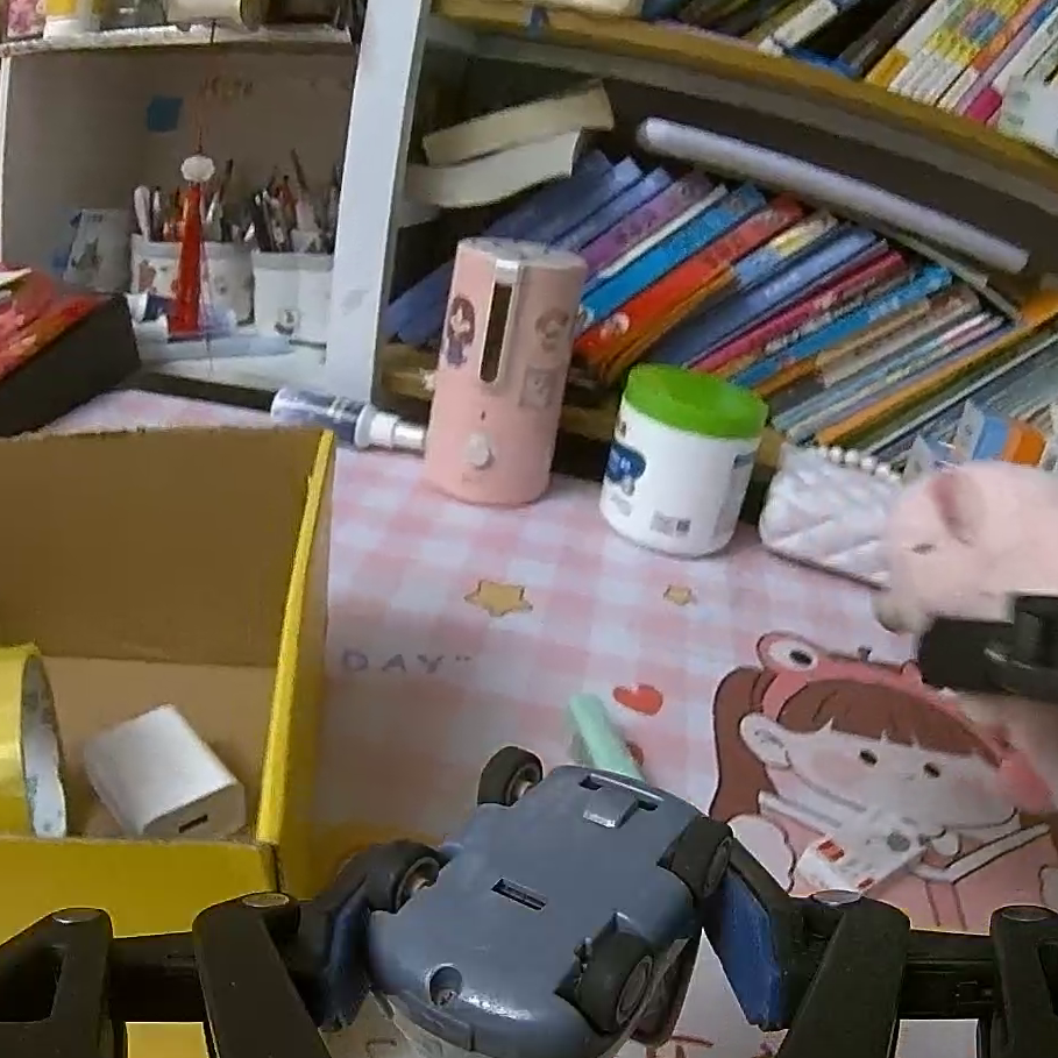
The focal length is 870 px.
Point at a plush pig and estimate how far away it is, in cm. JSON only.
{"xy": [1057, 569], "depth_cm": 19.2}
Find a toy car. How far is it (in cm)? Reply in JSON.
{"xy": [545, 913], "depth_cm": 11.5}
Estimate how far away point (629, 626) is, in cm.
47.1
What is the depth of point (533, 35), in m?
0.518
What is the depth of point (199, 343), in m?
0.713
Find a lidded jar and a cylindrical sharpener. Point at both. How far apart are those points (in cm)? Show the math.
Lidded jar: pixel (684, 461), depth ~ 51.0 cm
Cylindrical sharpener: pixel (504, 371), depth ~ 50.7 cm
Gap in the image plane ~ 12.2 cm
Depth gap = 51.0 - 50.7 = 0.3 cm
Total distance = sqrt(gap in the image plane**2 + depth gap**2) = sqrt(12.2**2 + 0.3**2) = 12.2 cm
